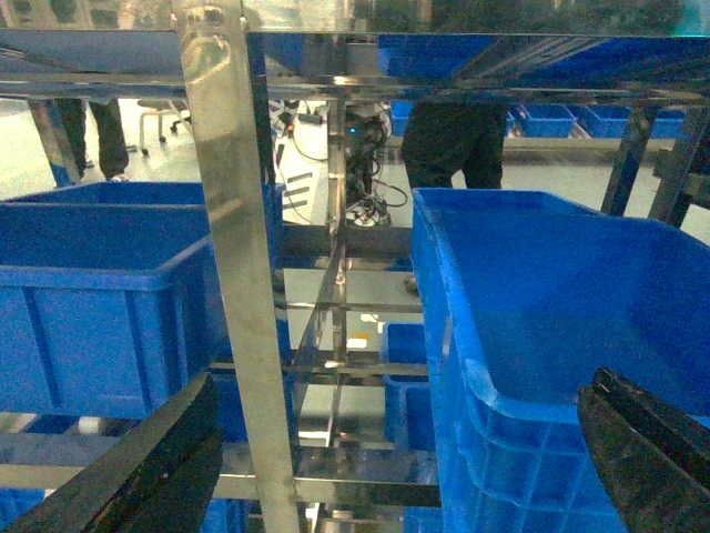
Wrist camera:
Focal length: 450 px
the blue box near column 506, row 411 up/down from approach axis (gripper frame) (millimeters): down 118
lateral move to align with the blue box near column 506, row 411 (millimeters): right 67
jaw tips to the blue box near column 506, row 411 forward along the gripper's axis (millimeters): 96
